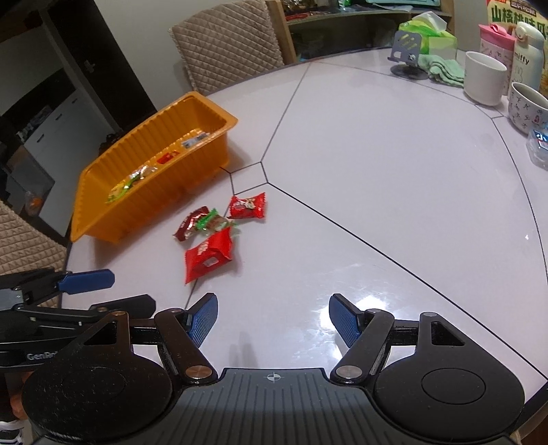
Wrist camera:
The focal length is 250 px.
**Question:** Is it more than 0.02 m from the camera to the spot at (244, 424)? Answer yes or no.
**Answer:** yes

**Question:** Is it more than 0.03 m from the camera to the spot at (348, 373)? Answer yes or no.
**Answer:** yes

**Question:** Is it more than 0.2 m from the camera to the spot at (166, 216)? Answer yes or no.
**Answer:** yes

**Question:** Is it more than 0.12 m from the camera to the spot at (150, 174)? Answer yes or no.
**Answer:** yes

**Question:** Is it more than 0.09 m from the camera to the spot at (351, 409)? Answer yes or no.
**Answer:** no

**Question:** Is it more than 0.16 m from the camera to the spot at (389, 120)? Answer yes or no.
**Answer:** yes

